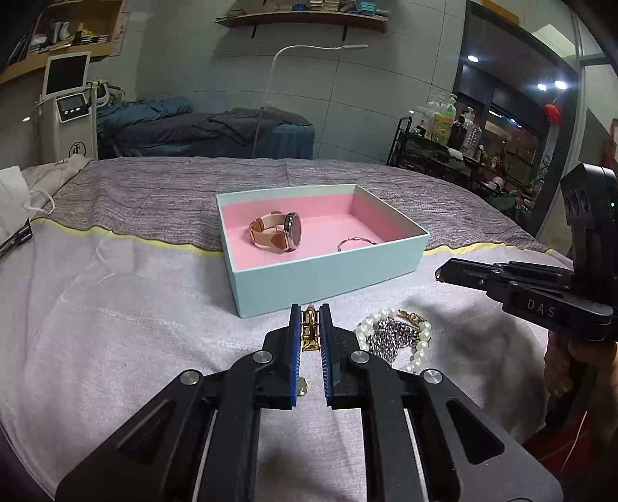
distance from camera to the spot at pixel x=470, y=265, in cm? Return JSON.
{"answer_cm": 15.6}

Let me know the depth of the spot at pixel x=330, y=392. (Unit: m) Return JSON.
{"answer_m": 0.067}

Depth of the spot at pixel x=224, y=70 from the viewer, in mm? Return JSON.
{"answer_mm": 1381}

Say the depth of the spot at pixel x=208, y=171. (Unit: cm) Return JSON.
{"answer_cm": 43.9}

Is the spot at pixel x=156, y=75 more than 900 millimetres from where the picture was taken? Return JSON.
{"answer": true}

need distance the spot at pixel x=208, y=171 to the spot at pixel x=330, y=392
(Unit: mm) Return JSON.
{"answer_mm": 476}

